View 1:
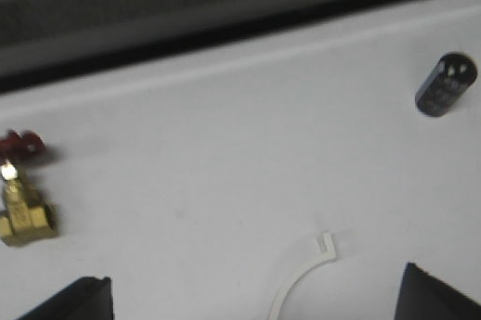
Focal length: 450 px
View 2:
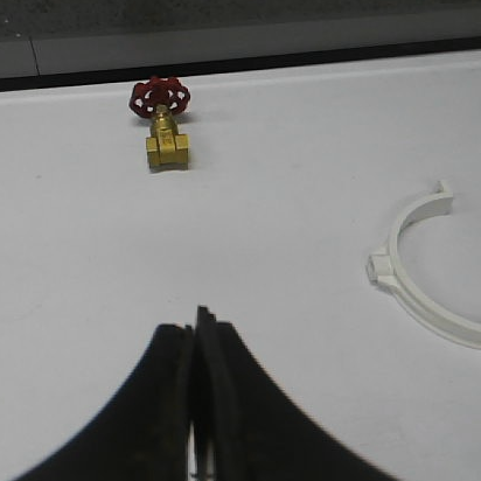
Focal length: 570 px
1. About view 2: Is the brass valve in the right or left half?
left
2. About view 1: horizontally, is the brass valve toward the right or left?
left
